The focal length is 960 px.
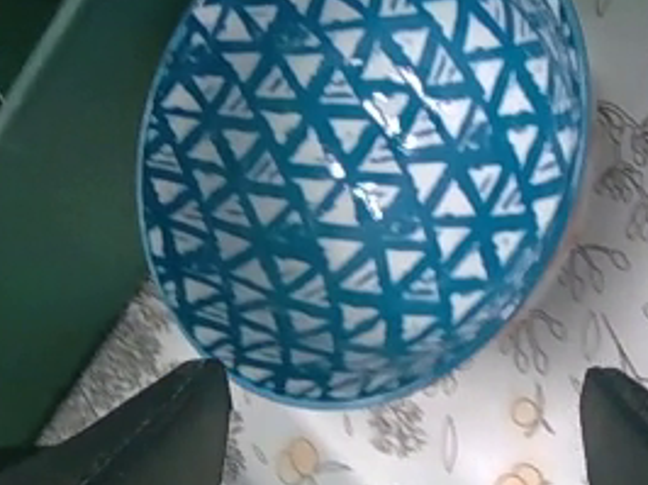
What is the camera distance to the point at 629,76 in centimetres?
23.2

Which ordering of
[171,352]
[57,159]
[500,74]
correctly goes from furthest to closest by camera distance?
1. [171,352]
2. [57,159]
3. [500,74]

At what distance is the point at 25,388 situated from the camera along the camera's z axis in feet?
1.032

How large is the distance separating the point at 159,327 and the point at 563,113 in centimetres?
15.6

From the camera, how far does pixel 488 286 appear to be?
0.229 m

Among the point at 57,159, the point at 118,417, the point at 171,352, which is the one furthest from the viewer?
the point at 171,352

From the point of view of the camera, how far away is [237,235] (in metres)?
0.247

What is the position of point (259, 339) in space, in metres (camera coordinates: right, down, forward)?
(-0.015, 0.023, 0.228)

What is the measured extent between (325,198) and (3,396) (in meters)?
0.128

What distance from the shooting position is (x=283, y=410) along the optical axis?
0.279 meters

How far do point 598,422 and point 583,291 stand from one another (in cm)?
9.9

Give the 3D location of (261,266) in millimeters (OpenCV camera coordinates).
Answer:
(-15, 6, 245)

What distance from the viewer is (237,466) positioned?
0.939 feet

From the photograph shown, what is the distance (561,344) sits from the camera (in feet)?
0.762

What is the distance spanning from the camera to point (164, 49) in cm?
25.4

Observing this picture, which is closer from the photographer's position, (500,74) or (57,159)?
(500,74)

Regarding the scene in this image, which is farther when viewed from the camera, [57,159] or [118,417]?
[57,159]

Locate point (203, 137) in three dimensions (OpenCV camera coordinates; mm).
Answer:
(-30, -26, 248)

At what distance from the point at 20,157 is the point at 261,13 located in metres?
0.070

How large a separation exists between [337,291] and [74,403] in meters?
0.129

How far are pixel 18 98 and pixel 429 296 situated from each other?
10.9 centimetres

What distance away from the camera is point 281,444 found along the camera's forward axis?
27.8cm
